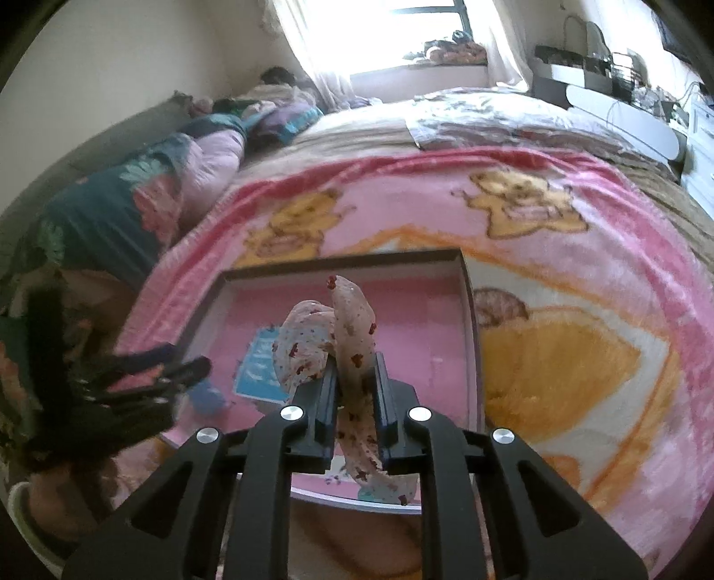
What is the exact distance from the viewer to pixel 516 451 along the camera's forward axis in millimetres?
54

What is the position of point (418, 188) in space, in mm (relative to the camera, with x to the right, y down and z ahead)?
(106, -173, 421)

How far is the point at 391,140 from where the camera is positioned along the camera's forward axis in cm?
68.4

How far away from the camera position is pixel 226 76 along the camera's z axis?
6.015 feet

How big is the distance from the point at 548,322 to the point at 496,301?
0.06 meters

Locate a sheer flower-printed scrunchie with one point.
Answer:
(330, 338)

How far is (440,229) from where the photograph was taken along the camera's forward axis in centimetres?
33.6

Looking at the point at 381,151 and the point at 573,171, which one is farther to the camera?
the point at 381,151

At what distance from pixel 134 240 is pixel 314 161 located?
0.52 m

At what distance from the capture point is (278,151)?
3.166ft

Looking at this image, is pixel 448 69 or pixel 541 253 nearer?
pixel 541 253

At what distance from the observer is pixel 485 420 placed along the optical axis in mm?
171

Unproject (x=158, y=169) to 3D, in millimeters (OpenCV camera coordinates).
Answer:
(-419, -265, 429)

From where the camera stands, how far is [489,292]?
250mm

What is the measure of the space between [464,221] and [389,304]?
168 mm

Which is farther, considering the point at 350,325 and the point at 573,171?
the point at 573,171

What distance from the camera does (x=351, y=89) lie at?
1.98m

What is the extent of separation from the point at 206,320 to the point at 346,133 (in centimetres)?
84.6
